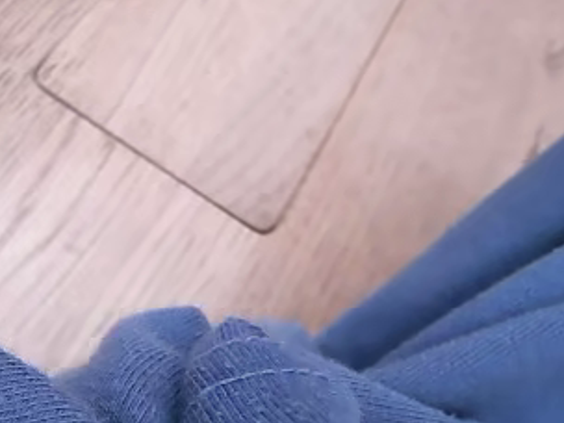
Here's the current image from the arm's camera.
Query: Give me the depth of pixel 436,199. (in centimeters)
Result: 23.0 cm
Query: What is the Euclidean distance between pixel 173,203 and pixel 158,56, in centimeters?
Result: 5.3 cm
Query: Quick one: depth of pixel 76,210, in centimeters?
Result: 17.7 cm
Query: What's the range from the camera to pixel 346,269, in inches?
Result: 8.0 in
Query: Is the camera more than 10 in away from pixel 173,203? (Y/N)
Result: N
